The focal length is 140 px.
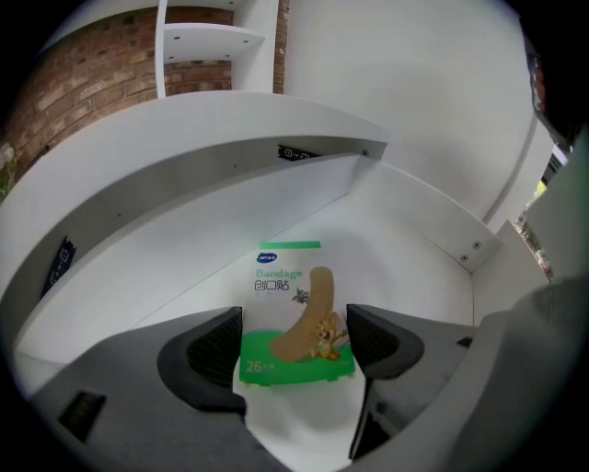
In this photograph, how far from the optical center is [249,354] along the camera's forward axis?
0.218ft

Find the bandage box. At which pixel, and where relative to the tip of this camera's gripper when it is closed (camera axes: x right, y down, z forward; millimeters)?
[290, 295], offset (-12, -10, -15)

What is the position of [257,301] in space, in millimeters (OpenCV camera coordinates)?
(-28, 48, 92)

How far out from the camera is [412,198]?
18.6cm

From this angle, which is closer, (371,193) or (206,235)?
(206,235)

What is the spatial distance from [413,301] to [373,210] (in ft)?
0.532

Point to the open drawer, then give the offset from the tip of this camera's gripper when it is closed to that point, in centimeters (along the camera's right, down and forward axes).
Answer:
(414,241), offset (18.1, -4.4, 7.2)

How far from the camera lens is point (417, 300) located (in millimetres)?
115

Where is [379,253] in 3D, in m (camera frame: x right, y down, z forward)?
(0.107, 0.023, 0.161)

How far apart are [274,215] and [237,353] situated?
5.08 inches

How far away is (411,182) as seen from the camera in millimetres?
178

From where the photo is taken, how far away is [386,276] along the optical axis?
137mm

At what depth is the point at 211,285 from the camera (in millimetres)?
124

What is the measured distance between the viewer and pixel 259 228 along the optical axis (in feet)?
0.481

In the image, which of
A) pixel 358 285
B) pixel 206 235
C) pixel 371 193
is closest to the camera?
pixel 206 235

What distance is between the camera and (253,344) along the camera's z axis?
7.2 centimetres

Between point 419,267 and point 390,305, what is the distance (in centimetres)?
8.1

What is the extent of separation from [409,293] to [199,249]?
0.218 meters

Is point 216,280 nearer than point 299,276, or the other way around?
point 299,276
